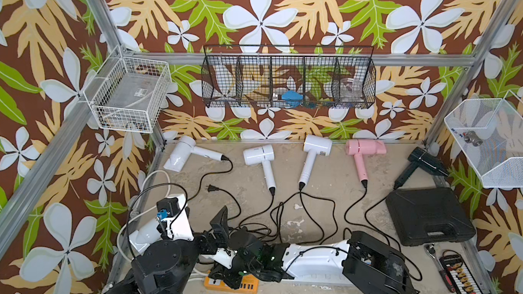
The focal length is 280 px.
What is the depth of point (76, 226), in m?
0.759
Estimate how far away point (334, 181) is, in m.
1.097
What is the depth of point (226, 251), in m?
0.727
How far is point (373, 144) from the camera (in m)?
1.143
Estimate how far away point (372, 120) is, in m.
1.190
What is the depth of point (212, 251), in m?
0.563
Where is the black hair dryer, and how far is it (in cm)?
(422, 158), 110.9 cm
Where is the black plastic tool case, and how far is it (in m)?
(419, 216), 0.935 m
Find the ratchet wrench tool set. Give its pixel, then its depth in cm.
(459, 280), 84.9 cm
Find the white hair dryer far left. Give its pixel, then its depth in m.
(185, 146), 1.146 m
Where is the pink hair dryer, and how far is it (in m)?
(357, 148), 1.135 m
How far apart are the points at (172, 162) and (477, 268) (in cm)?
114.0
